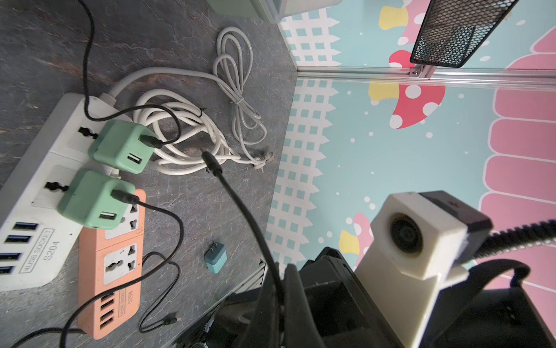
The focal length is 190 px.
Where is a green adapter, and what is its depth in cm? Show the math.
Pixel: (87, 204)
Endpoints: (69, 187), (124, 212)
Span in pixels = sqrt((124 - 69)^2 + (212 - 187)^2) = 60 px
Physical span: about 5.1 cm
Distance from the camera = focal length * physical span / span in pixels = 190 * 5.1 / 60 = 16.1 cm
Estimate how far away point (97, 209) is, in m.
0.156
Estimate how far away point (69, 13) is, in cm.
17.5
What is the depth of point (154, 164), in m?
0.261
